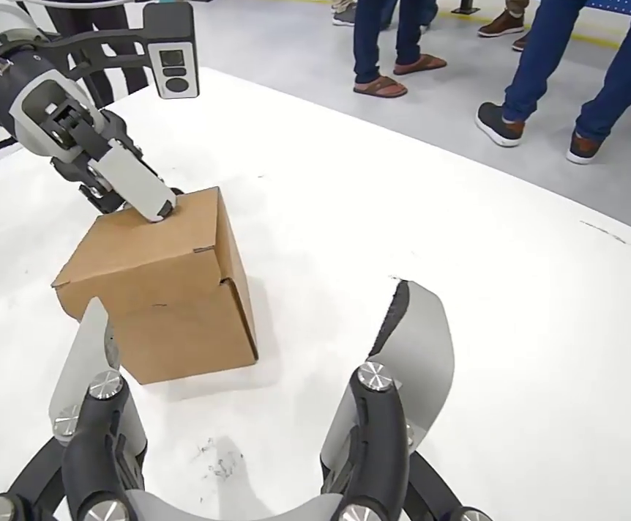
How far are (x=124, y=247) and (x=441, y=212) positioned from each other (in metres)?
0.238

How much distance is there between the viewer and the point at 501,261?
0.263 m

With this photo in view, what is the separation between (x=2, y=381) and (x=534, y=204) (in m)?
0.424

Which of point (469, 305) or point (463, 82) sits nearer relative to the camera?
point (469, 305)

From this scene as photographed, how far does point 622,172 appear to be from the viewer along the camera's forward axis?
4.441 ft

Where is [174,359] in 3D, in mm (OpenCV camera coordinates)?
(-85, 60, 198)

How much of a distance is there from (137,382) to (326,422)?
125 millimetres

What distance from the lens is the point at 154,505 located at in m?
0.055

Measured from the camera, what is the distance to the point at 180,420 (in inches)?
7.67

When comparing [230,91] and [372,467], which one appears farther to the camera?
[230,91]

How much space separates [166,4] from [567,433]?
1.139 feet

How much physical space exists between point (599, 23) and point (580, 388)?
2.747m

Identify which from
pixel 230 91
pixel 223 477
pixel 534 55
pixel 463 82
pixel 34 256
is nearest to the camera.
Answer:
pixel 223 477

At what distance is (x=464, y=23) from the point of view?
2.433m

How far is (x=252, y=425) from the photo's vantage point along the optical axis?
0.630ft

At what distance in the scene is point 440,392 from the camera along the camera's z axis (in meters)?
0.082

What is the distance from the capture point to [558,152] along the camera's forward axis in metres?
1.453

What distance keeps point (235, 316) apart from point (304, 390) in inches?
2.48

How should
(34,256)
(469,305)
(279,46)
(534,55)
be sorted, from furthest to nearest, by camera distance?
(279,46), (534,55), (34,256), (469,305)

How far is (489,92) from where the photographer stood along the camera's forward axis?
180.6cm

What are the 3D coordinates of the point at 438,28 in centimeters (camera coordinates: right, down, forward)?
(76.2, -145.4, 243.1)

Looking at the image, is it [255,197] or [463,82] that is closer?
[255,197]

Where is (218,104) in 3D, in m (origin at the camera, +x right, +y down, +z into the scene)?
(-0.137, -0.215, 0.490)
